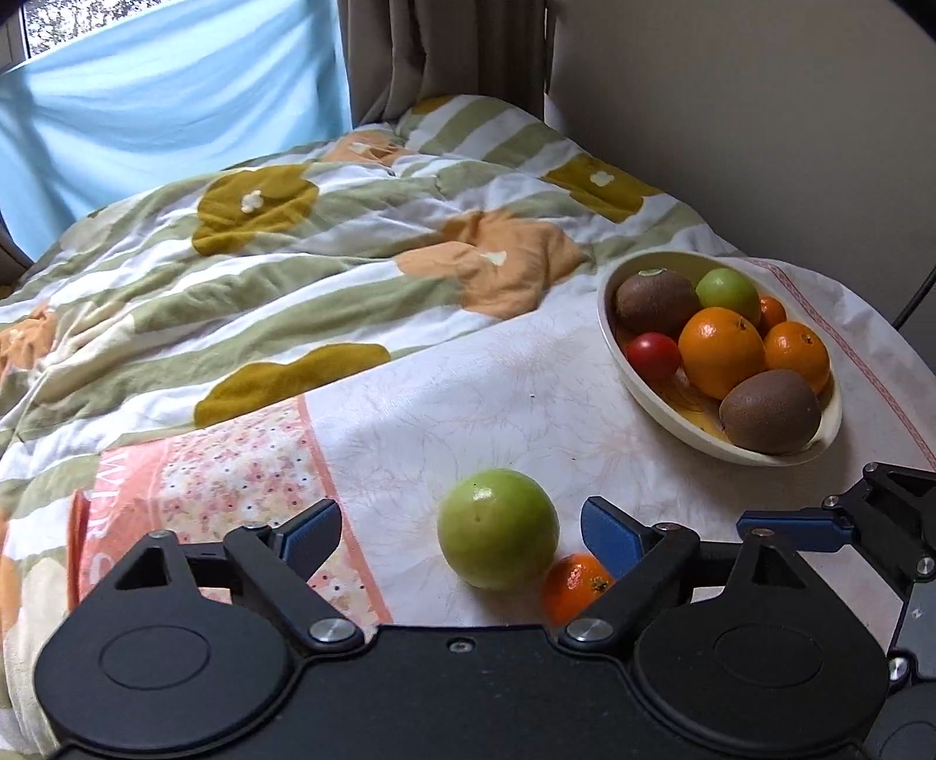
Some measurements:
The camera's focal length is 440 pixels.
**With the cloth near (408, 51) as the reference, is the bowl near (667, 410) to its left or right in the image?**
right

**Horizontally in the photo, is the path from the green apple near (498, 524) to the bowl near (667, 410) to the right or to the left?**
right

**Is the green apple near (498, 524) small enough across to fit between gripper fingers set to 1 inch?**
no

